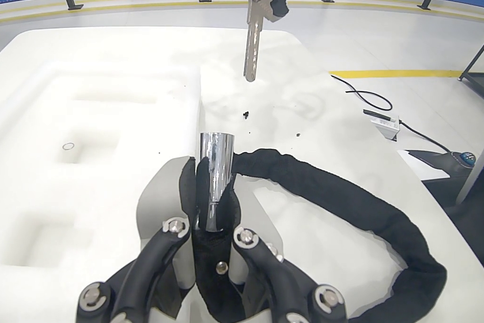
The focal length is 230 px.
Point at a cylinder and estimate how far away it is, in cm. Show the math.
Position in the image: (215, 154)
Edges: (211, 231), (216, 132)
Size in pixels = √((216 - 211)² + (231 - 132)²) = 99 px
Actual size ≈ 5.0 cm
Distance = focal length × actual size / size in pixels = 230 × 5.0 / 99 = 11.6 cm
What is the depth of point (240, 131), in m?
0.291
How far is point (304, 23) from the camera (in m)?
2.253
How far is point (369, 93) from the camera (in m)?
1.500
